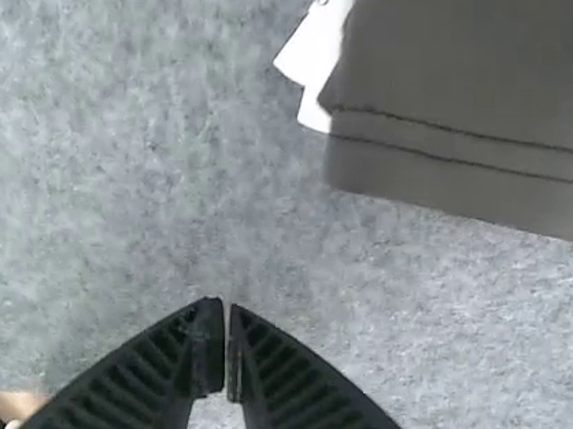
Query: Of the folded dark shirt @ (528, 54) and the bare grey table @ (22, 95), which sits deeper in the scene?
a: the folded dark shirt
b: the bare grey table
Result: b
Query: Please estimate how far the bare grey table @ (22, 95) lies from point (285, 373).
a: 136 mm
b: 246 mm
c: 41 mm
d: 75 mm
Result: a
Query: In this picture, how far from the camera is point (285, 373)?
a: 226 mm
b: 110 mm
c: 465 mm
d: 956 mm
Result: b
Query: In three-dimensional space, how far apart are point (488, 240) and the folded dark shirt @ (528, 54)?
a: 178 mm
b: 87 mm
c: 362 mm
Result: b
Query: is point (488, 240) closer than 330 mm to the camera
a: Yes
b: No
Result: a
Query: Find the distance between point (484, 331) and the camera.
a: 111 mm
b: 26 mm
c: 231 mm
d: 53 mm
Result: c
